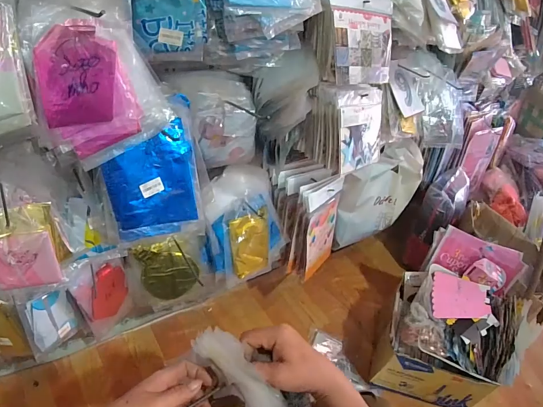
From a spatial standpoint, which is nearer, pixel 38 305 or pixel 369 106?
pixel 38 305

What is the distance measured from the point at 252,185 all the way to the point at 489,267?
68.4 cm

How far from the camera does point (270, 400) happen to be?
33.4 centimetres

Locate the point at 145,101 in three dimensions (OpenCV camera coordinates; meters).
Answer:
(-0.157, -0.136, 0.426)

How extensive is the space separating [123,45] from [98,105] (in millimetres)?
84

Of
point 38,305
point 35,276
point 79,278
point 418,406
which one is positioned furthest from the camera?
point 418,406

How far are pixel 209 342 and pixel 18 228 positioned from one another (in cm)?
31.1

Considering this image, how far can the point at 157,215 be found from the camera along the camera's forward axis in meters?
0.546

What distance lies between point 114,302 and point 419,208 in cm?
99.2

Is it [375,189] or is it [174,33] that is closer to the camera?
[174,33]

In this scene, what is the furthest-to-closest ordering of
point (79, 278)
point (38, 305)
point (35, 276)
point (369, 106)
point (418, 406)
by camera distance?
1. point (418, 406)
2. point (369, 106)
3. point (79, 278)
4. point (38, 305)
5. point (35, 276)

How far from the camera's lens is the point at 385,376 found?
843mm

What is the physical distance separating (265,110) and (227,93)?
68 mm

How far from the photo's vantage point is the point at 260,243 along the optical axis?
30.75 inches

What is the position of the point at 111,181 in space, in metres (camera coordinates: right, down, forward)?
(-0.241, -0.037, 0.501)

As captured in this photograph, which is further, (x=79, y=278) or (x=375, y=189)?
(x=375, y=189)

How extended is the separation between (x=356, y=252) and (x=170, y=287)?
753 millimetres

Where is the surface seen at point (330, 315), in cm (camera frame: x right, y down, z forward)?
(19.7, 34.1, 106.6)

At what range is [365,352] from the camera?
3.194ft

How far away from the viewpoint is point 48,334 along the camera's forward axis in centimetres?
53.4

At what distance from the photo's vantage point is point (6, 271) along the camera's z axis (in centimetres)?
40.9

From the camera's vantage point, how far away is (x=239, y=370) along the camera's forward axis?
330mm

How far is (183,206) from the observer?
0.562 metres
